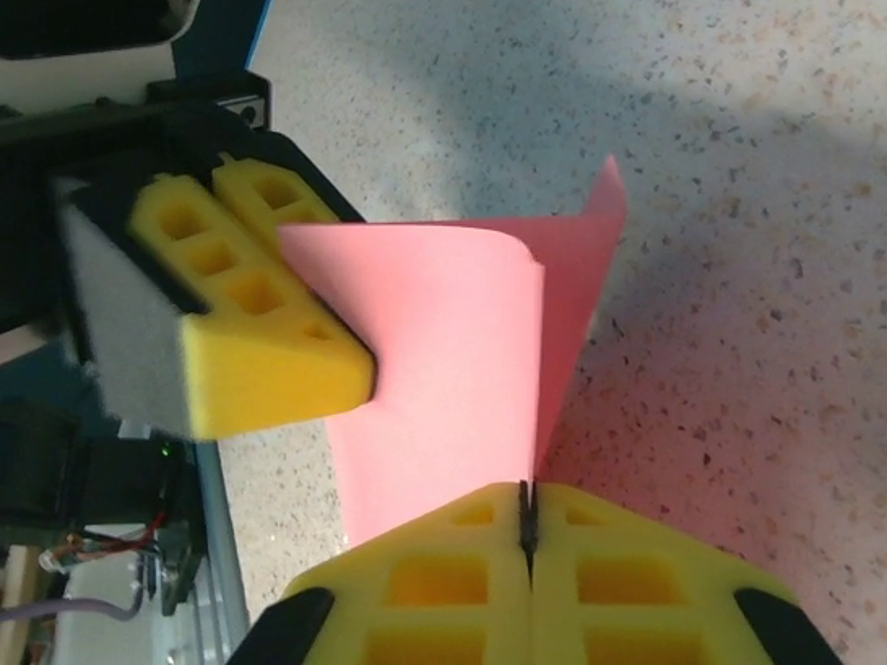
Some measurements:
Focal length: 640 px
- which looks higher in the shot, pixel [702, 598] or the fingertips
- the fingertips
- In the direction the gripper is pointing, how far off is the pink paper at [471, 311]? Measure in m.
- approx. 0.043 m
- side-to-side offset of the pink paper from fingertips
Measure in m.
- left 0.012 m
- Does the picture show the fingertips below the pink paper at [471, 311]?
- yes
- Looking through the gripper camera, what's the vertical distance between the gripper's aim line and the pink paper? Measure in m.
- up 0.011 m
